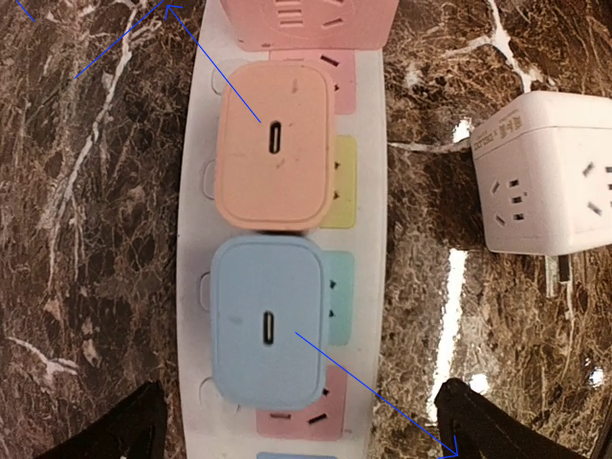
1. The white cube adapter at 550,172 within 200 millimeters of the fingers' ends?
yes
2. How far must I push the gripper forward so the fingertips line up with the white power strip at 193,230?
around 44 millimeters
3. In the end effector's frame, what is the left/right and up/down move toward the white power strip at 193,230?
41 millimeters to the left, 39 millimeters up
